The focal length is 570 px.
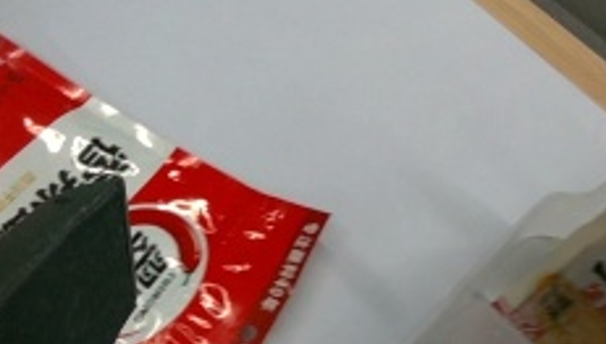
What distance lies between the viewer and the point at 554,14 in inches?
60.84

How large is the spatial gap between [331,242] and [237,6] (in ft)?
0.636

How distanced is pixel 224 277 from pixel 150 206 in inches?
2.28

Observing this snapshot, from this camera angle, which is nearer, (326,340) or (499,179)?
(326,340)

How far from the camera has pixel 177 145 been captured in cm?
33.8

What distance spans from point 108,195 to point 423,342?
0.257m

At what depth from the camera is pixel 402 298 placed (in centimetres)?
31.9

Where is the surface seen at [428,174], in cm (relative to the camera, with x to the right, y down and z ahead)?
(8.3, 0.2, 37.1)

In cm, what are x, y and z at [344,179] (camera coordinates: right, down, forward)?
(2.7, 0.5, 35.4)

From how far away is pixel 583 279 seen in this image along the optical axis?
239mm

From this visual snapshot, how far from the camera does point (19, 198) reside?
29.0 centimetres

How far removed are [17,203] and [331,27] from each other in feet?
0.810

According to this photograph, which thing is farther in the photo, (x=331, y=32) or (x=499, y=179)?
(x=331, y=32)

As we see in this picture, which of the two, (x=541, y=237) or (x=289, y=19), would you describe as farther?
(x=289, y=19)

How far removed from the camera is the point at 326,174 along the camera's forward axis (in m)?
0.353

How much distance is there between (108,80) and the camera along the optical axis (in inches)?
13.97

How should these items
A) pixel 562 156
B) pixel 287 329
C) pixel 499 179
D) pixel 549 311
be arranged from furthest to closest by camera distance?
1. pixel 562 156
2. pixel 499 179
3. pixel 287 329
4. pixel 549 311

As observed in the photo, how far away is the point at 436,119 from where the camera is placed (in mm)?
399

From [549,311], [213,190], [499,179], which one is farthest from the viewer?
[499,179]

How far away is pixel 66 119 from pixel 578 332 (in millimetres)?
280

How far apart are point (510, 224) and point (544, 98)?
13.0 centimetres

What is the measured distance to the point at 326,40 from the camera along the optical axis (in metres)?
0.417

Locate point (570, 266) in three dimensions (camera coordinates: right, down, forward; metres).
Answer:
(0.118, 0.042, 0.245)
